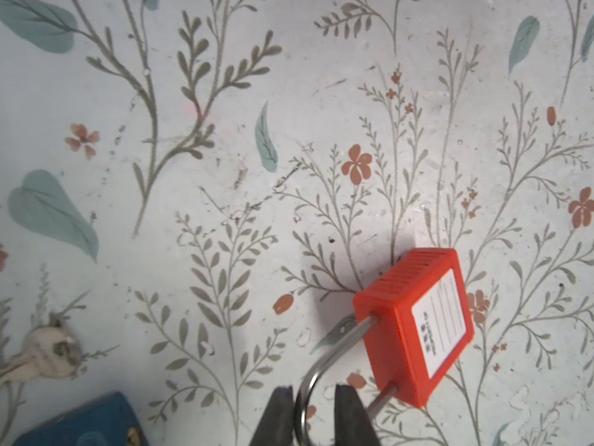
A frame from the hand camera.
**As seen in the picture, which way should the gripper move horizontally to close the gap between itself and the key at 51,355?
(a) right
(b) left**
(b)

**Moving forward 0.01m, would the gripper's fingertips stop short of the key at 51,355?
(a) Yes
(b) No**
(a)

